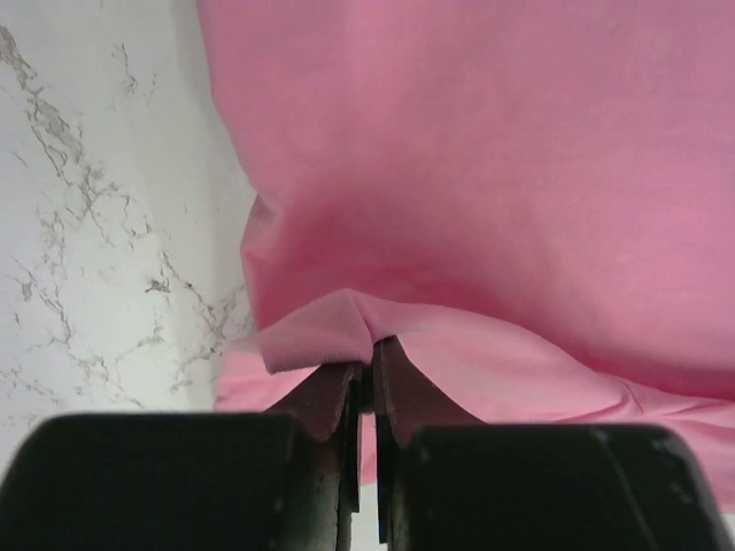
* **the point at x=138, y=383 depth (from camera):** 264 mm
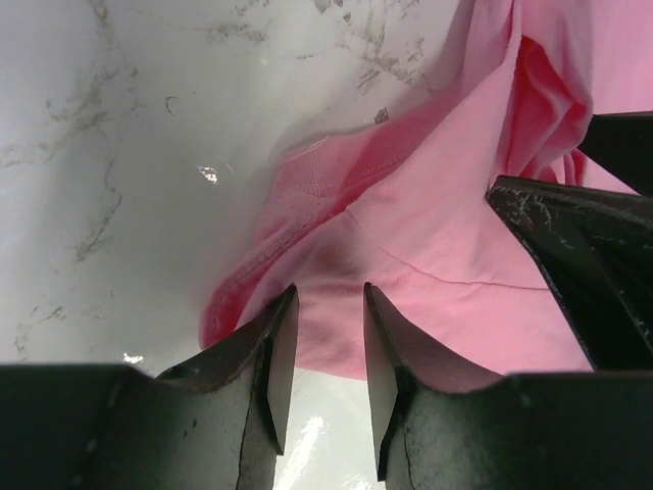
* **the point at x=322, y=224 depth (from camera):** 146 mm
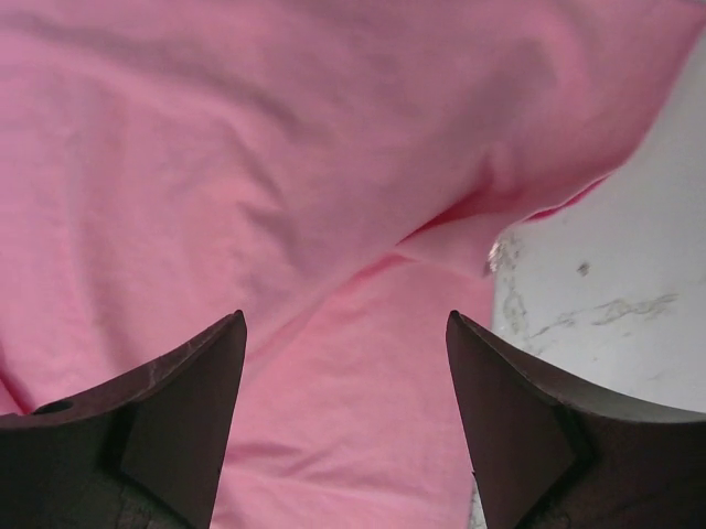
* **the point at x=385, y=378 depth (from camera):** 257 mm
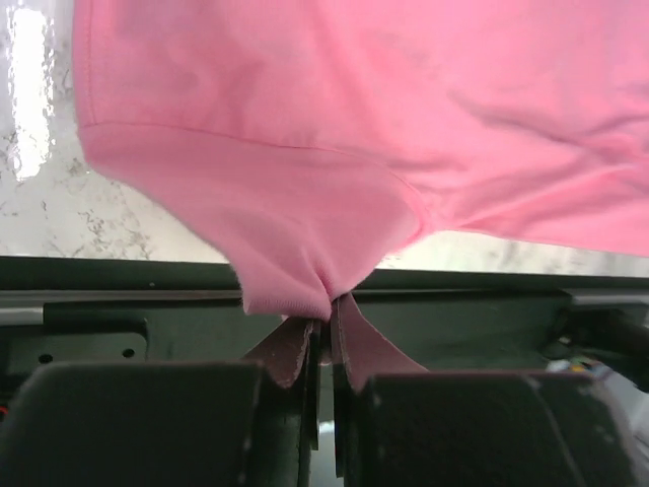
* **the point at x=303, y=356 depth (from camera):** 82 mm
